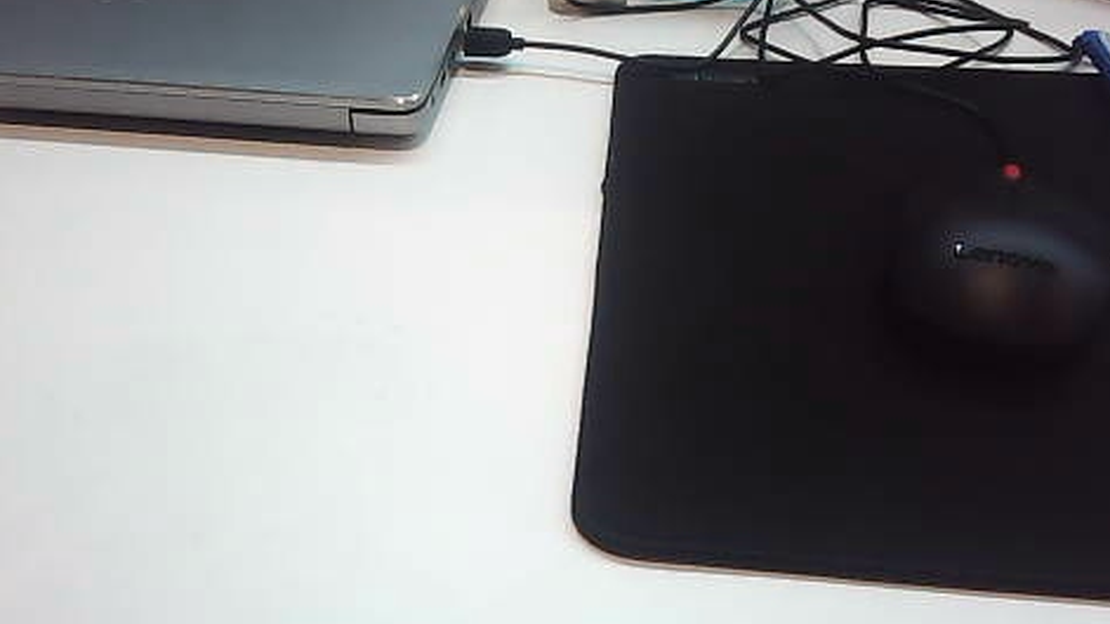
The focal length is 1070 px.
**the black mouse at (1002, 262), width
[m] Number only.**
0.058

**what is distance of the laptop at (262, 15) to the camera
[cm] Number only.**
46.5

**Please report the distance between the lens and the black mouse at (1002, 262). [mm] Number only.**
295

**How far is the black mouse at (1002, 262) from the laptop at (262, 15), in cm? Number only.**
32.0

